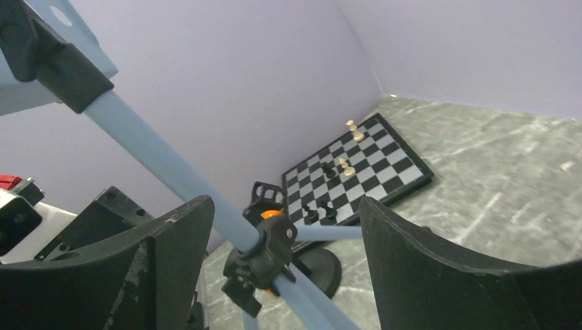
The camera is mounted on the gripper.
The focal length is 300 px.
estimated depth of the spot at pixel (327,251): 21 in
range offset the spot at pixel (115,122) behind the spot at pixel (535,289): 5 in
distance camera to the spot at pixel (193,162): 30 in
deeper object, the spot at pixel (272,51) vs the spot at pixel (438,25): The spot at pixel (272,51)
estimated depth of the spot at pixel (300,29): 30 in
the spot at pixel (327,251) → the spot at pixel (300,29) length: 22 in
